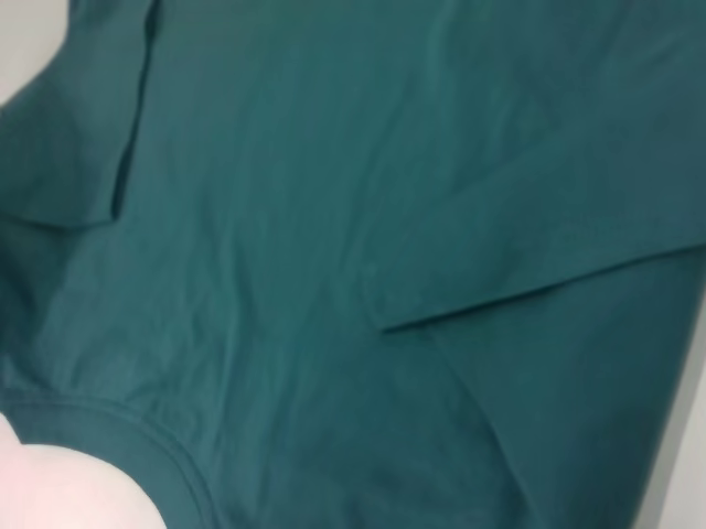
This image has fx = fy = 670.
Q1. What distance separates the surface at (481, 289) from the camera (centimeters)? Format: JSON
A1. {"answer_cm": 24.7}

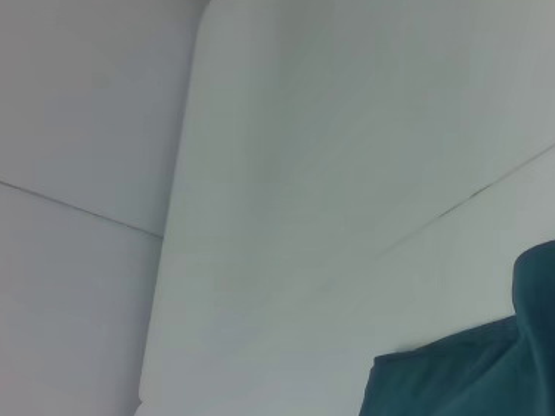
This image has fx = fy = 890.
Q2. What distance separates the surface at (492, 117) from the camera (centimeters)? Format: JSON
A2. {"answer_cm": 56.0}

